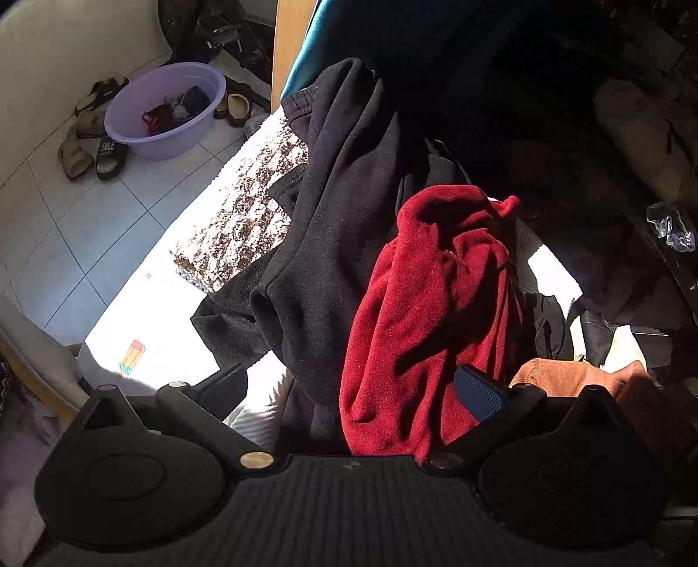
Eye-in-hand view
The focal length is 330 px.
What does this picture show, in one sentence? A black two-fingered gripper is over a sunlit pile of clothes on a white surface, with a tub and several shoes on the tiled floor behind.
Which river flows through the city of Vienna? The Danube
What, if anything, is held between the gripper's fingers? Nothing appears to be gripped
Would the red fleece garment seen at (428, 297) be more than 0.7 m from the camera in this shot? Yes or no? No.
